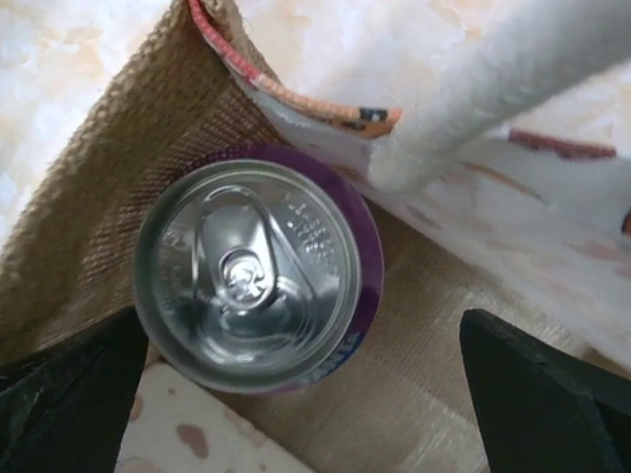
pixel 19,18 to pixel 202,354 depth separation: 13cm
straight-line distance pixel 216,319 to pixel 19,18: 21cm
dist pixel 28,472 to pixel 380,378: 16cm
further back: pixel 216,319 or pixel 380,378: pixel 380,378
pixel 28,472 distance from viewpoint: 9cm
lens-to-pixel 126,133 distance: 9cm
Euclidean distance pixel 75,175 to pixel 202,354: 5cm
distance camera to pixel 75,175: 9cm
